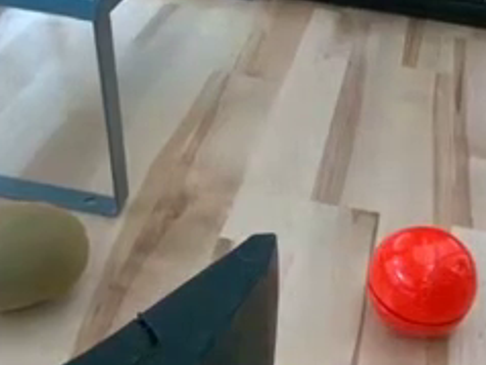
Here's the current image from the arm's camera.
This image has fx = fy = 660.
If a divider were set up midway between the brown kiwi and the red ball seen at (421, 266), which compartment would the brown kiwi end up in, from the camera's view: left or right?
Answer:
left
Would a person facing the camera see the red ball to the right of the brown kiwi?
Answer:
no
